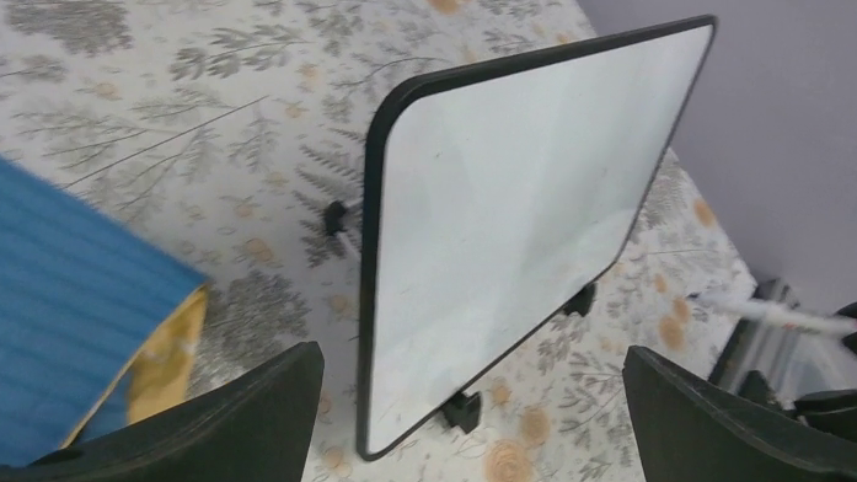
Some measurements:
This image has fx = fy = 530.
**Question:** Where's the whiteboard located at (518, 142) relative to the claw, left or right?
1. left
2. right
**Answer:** 2.

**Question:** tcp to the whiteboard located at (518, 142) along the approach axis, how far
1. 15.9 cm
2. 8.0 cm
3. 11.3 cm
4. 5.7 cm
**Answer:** 3.

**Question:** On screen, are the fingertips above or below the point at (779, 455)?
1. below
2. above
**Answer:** 2.

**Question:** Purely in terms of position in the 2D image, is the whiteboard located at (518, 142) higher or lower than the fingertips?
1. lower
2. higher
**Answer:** 2.

